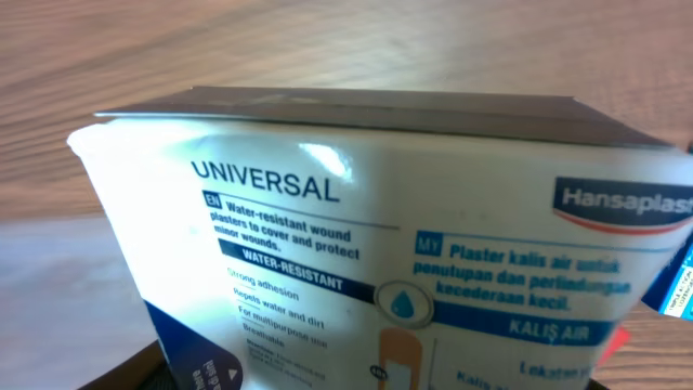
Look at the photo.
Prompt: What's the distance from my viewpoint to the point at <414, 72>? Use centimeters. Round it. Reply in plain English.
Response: It's 24 cm away.

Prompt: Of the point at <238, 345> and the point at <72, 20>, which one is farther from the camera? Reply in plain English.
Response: I think the point at <72, 20>.

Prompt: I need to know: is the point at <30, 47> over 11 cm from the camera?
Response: Yes.

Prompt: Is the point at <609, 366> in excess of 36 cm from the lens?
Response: No.

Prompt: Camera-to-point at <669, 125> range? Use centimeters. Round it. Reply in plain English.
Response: Roughly 23 cm from the viewpoint.

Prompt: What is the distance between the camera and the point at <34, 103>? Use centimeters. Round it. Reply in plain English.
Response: 27 cm.

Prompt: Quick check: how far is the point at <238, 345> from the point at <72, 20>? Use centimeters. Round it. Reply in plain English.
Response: About 31 cm apart.

